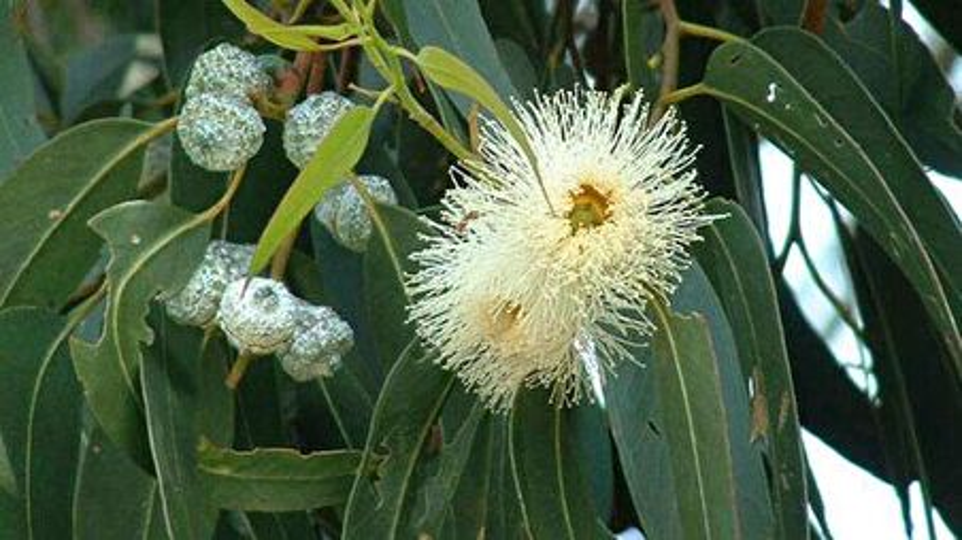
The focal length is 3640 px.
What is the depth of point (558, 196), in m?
0.730
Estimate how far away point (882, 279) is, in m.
0.993
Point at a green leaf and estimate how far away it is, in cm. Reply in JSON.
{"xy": [128, 298], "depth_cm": 75.1}
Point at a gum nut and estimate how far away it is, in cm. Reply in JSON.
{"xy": [209, 283], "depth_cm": 75.5}
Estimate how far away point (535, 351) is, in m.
0.735
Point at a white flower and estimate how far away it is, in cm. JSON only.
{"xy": [558, 243], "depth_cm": 72.2}
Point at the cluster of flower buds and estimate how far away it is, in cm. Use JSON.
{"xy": [260, 313], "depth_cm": 73.1}
